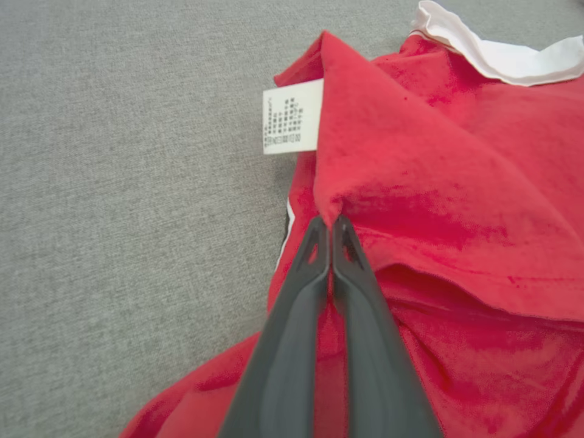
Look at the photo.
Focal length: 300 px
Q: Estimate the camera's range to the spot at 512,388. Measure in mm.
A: 98 millimeters
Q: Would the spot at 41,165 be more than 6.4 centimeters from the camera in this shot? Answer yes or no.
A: yes
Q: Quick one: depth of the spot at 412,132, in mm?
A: 100 millimeters
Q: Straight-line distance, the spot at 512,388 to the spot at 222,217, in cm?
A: 13.3 centimeters
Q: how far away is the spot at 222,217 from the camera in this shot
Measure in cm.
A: 14.1 centimeters
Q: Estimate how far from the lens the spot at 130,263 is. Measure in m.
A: 0.130 meters
